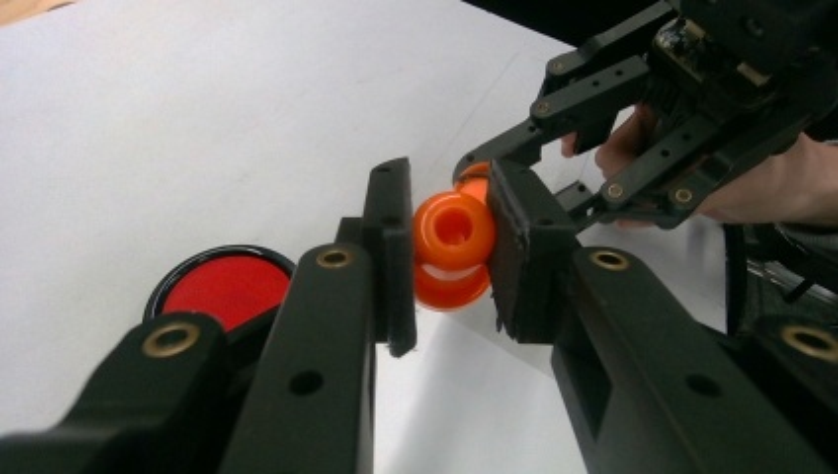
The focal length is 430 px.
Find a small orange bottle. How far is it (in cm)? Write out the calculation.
Pixel: (451, 220)
Opposite edges: (453, 191), (457, 307)
Size in the image = sqrt((457 - 453)^2 + (307 - 191)^2) = 116 px
Real size ≈ 2.9 cm
Distance = focal length * real size / size in the image = 430 * 2.9 / 116 = 10.8 cm
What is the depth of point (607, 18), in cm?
50.1
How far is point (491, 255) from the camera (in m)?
0.104
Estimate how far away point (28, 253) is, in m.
0.195
